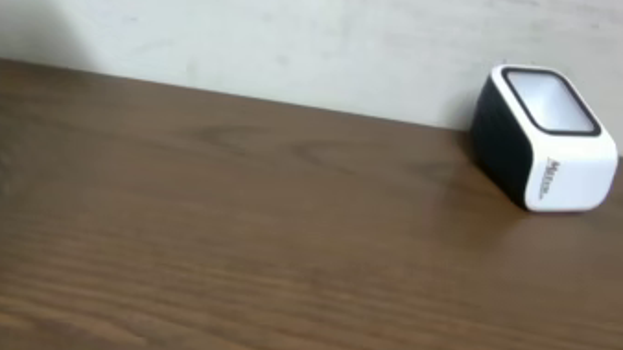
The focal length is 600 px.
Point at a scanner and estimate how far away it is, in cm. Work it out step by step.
Pixel: (544, 140)
Opposite edges: (484, 84), (602, 202)
Apparent size = sqrt((602 - 484)**2 + (202 - 84)**2) = 167 px
Real size ~ 13.7 cm
Depth = focal length * real size / apparent size = 600 * 13.7 / 167 = 49.2 cm
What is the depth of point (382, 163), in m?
0.526
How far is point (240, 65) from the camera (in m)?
0.585
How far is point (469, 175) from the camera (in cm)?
53.1
